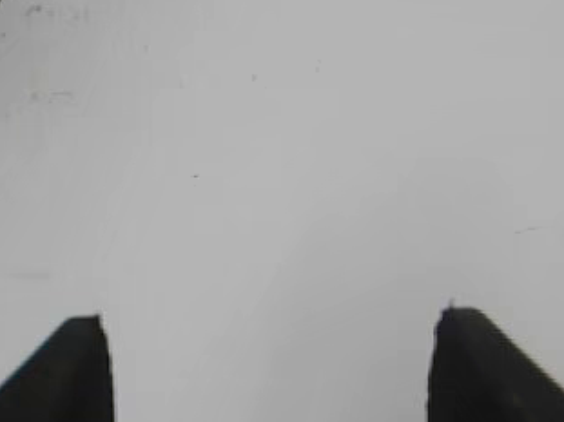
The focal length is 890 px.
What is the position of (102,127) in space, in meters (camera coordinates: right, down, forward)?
(-0.077, -0.036, 0.384)

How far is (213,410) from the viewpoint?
0.322 m

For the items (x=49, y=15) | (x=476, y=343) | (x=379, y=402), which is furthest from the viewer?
(x=49, y=15)

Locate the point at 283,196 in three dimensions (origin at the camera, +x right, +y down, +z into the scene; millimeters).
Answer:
(1, -6, 367)

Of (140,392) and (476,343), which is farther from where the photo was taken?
(140,392)

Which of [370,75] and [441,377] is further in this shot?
[370,75]

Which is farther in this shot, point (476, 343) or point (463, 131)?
point (463, 131)

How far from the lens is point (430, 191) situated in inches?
14.42

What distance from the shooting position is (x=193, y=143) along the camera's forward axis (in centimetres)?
38.0

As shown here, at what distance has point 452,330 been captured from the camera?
0.112 m

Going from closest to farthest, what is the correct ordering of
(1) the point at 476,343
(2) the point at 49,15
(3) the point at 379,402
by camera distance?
(1) the point at 476,343 → (3) the point at 379,402 → (2) the point at 49,15

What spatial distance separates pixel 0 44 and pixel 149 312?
151 millimetres

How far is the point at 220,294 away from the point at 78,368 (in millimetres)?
245

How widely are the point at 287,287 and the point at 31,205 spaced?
0.110 meters

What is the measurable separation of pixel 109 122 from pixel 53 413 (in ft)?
0.999

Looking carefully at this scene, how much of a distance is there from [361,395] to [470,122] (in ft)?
0.432

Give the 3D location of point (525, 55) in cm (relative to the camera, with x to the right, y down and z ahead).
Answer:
(11.0, -7.1, 40.2)

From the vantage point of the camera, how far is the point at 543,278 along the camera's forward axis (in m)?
0.344

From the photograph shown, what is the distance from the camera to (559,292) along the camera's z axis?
0.341 m

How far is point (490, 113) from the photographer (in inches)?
15.17

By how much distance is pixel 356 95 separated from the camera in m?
0.393

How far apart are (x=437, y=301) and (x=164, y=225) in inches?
4.45

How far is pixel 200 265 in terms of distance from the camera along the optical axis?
13.83 inches
